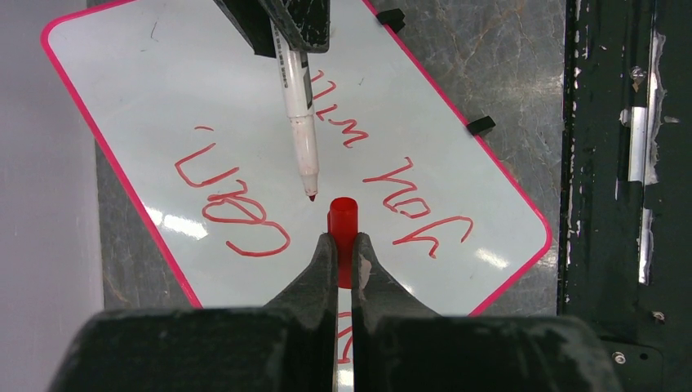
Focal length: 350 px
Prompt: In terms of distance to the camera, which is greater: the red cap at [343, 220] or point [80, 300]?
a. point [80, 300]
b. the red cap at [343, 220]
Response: a. point [80, 300]

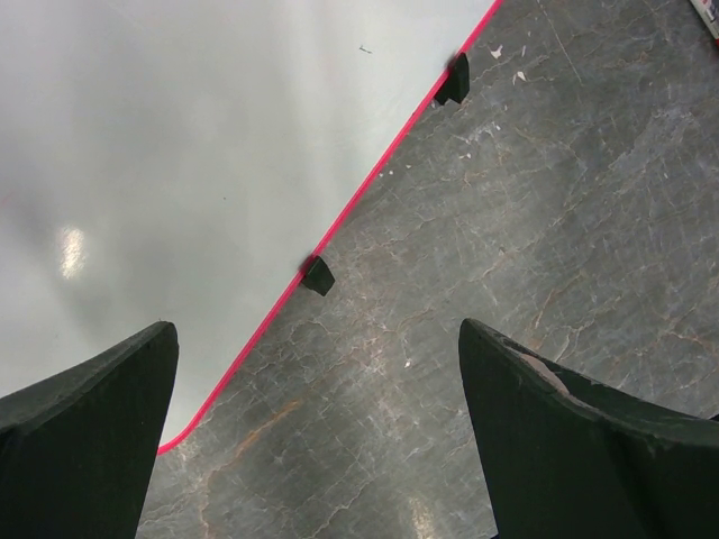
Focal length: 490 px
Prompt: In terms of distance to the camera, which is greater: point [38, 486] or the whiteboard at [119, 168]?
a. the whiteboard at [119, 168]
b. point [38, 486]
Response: a. the whiteboard at [119, 168]

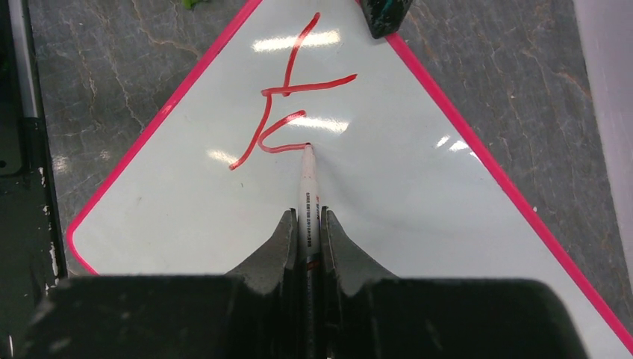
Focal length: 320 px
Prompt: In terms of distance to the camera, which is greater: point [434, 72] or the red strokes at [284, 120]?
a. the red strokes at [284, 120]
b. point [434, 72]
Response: b. point [434, 72]

